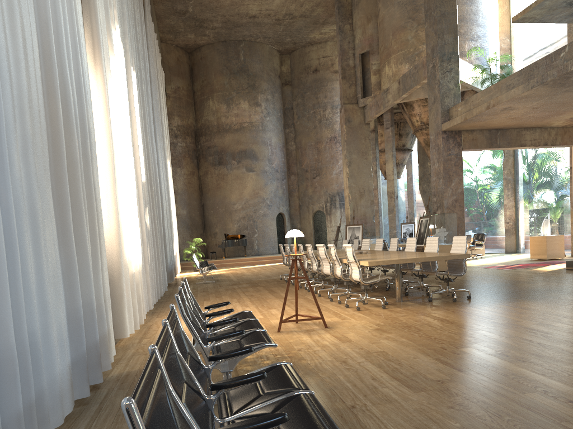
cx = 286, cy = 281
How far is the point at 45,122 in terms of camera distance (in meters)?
3.38

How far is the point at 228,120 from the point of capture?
25.8m

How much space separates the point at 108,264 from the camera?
599 centimetres

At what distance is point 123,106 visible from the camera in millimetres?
7270

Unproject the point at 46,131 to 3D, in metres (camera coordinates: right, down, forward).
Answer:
(-1.69, -1.05, 3.46)

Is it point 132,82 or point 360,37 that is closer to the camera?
point 132,82

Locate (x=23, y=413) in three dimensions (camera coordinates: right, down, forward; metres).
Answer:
(-1.30, 0.65, 2.43)

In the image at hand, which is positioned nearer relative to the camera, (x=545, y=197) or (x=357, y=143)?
(x=357, y=143)

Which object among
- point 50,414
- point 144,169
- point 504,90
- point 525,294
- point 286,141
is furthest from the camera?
point 286,141

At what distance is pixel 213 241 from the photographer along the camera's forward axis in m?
27.0

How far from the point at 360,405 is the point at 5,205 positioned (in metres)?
2.45

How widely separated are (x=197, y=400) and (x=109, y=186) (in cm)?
448

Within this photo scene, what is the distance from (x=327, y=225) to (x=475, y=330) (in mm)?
22194

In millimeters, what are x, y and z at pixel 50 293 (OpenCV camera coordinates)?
(-1513, 81, 3155)

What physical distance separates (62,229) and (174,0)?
2105 centimetres

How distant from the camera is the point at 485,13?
16.7 m

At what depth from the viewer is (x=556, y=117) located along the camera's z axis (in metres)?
12.9

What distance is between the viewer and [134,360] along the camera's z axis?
522 cm

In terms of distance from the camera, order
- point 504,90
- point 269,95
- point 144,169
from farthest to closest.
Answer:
point 269,95 > point 504,90 > point 144,169

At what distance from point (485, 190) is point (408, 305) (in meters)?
35.3

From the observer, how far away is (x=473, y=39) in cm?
1648

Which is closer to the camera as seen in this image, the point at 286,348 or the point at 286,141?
the point at 286,348

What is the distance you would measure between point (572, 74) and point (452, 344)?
7.14 meters
